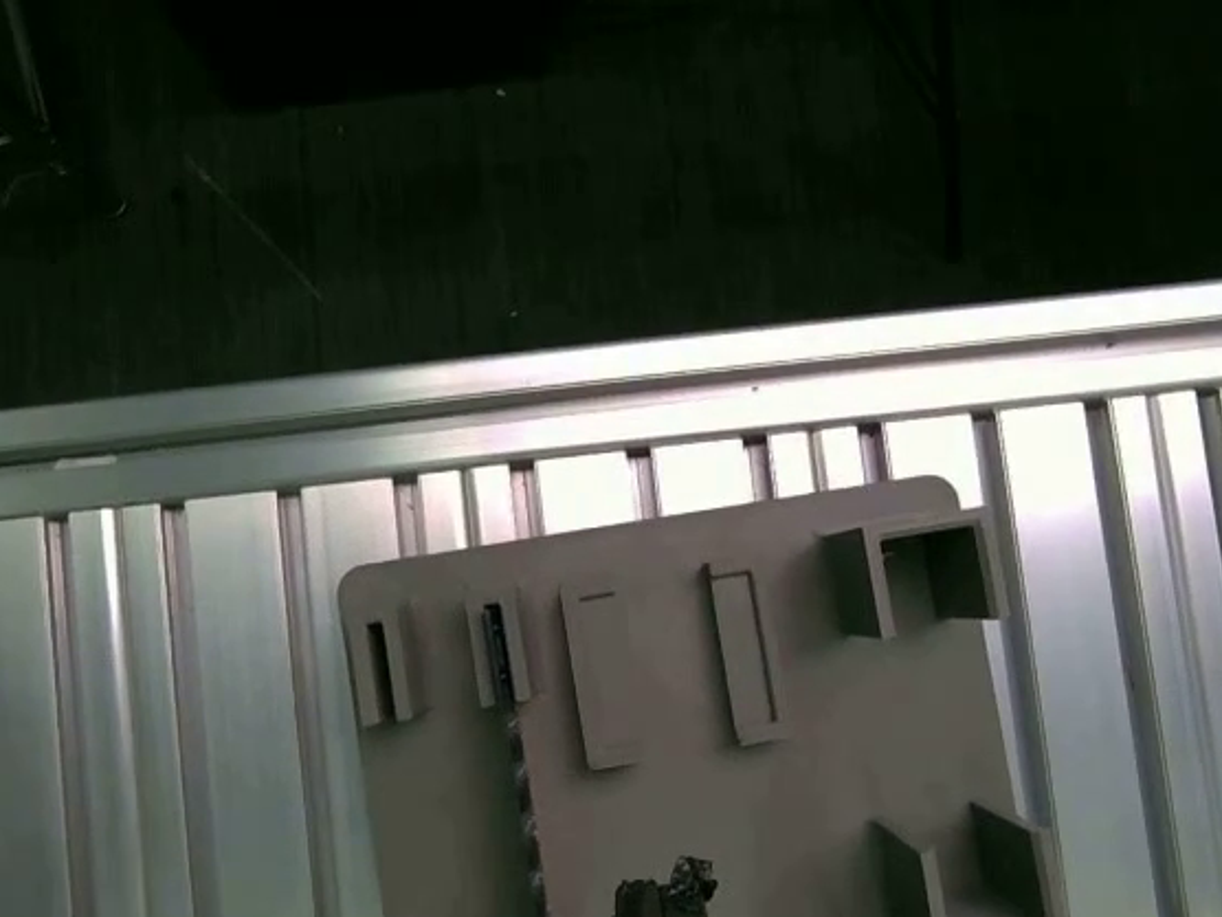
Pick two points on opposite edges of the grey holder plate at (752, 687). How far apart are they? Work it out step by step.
Real size: about 20.6 cm
Opposite edges: (378, 854), (1003, 755)
Size in the image = sqrt((1003 - 378)^2 + (854 - 755)^2) = 633 px
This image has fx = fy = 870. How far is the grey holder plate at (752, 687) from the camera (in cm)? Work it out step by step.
Distance from the camera = focal length * real size / size in the image = 870 * 20.6 / 633 = 28.3 cm
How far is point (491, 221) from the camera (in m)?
1.092
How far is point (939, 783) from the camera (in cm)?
28.2
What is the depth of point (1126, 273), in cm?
108.9
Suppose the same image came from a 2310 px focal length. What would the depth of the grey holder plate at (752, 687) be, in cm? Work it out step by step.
Distance from the camera = focal length * real size / size in the image = 2310 * 20.6 / 633 = 75.2 cm
